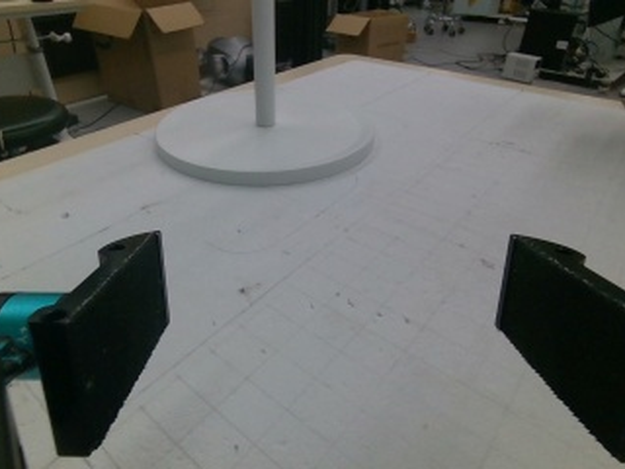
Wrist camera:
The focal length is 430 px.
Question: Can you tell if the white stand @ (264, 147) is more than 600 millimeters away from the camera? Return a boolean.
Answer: False

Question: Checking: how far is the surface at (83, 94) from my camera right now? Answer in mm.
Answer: Its depth is about 2340 millimeters.

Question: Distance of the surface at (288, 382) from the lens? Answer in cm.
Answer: Roughly 18.9 centimeters from the viewpoint.

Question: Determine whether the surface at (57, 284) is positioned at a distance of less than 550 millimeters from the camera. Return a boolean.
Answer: True

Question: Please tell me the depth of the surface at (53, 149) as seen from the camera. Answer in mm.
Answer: 384 millimeters from the camera.

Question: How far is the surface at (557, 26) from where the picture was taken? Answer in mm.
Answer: About 2587 millimeters from the camera.

